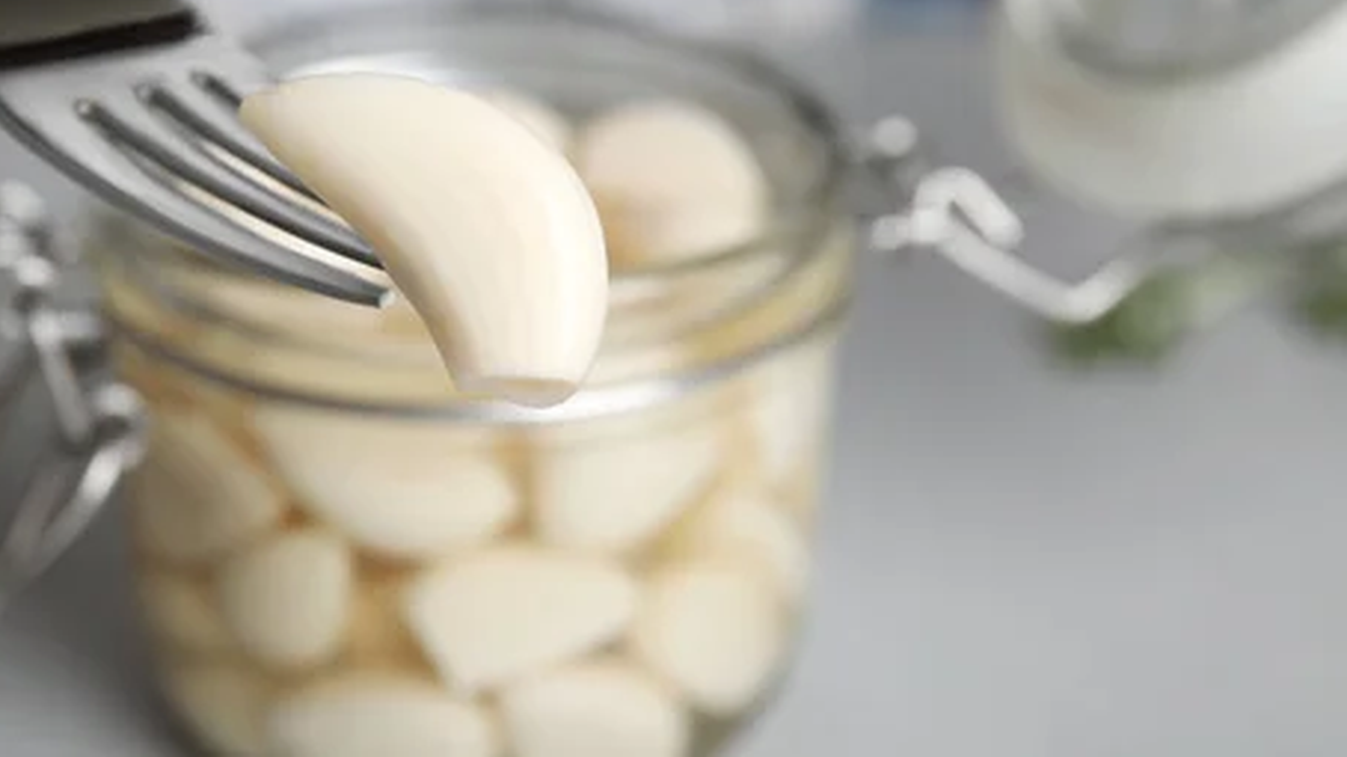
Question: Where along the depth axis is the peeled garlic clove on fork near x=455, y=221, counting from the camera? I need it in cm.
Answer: 28.1

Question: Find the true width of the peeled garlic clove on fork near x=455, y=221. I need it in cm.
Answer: 1.6

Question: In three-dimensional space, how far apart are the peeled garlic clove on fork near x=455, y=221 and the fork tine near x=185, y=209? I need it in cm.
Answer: 2.4

